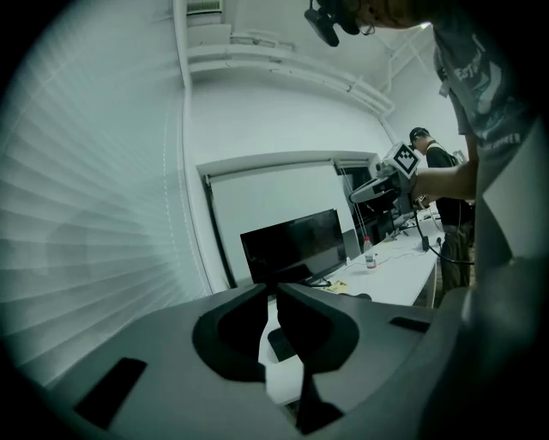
[INFO] true width of the monitor: 0.34 meters
[INFO] depth of the monitor: 0.69 meters
